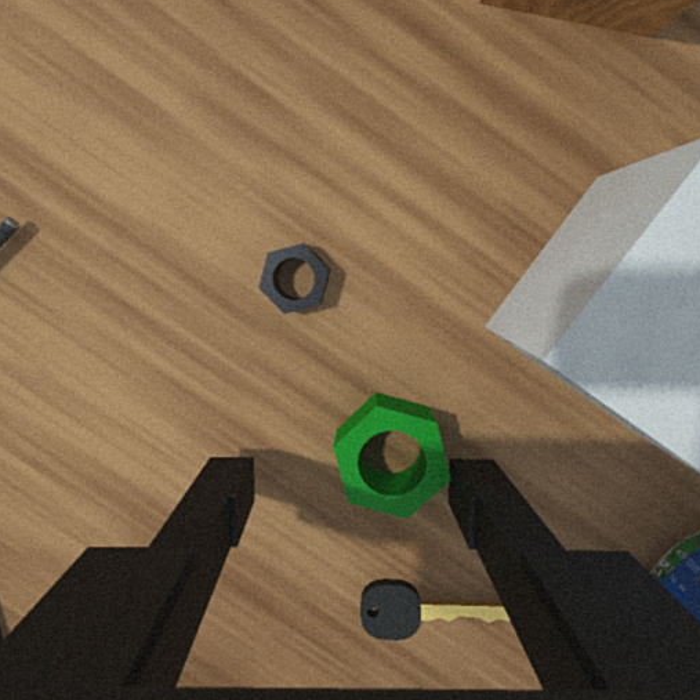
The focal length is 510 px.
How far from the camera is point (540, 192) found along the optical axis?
0.510ft

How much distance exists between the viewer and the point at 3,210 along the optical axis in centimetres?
16.3

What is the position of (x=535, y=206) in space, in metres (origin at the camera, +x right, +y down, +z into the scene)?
(0.057, -0.044, 0.156)

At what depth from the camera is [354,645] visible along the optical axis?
18.5 cm

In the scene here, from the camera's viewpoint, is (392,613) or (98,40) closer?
(98,40)

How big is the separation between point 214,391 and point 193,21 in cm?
11.5

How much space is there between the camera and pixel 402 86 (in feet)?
0.50

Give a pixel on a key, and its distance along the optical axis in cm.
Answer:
(410, 610), 17.7 cm

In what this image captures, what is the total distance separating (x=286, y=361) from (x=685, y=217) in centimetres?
11.4

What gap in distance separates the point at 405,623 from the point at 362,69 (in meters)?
0.18

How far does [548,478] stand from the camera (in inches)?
6.74

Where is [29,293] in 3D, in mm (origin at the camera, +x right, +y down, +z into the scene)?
(-107, -19, 167)

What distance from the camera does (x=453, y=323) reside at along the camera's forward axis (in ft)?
0.54

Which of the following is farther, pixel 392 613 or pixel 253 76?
pixel 392 613

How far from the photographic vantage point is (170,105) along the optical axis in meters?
0.15

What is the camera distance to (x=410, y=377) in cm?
16.7

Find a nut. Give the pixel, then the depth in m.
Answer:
(395,485), 0.163 m

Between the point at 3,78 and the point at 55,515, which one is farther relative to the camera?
the point at 55,515

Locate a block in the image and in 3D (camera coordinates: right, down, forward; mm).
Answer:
(639, 301), at (60, -10, 105)

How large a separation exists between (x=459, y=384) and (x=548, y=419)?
0.03 m
